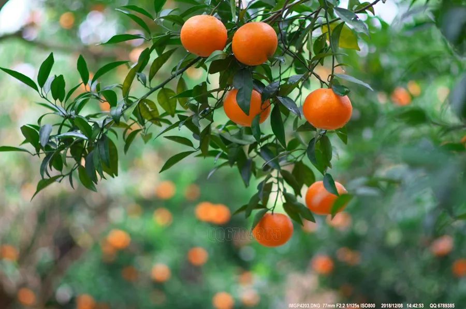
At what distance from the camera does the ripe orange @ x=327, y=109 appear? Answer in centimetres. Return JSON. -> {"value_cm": 105.2}
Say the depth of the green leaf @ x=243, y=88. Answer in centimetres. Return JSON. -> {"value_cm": 104.1}
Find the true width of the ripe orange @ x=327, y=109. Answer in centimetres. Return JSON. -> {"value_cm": 7.1}
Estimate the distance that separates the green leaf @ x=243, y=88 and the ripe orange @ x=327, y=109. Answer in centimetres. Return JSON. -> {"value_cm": 12.5}
